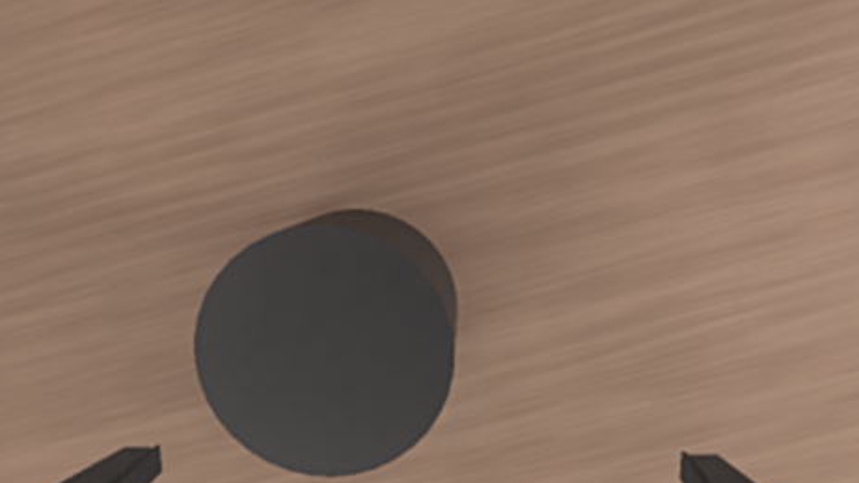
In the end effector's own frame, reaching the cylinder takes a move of nineteen millimetres left, seventeen millimetres up and eighteen millimetres forward.
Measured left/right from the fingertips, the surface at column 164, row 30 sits sixty-seven millimetres left.
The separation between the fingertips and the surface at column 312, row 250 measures forty-six millimetres.
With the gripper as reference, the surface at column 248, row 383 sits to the left.
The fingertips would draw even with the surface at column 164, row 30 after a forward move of sixty-three millimetres.
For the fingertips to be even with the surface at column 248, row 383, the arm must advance seventeen millimetres.
